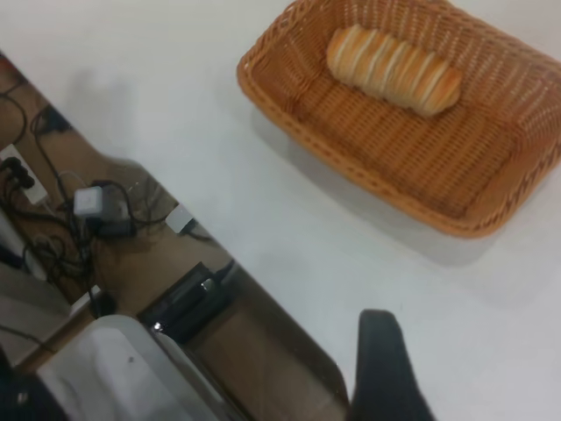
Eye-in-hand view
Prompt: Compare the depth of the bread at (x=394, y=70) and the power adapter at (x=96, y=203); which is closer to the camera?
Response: The bread

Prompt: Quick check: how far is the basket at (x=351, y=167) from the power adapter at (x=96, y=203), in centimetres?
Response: 109.0cm

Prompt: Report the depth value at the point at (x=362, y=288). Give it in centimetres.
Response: 52.3cm

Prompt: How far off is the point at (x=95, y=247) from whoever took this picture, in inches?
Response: 60.8in

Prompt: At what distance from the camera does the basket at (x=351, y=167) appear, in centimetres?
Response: 48.0cm

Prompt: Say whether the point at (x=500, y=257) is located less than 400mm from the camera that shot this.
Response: No

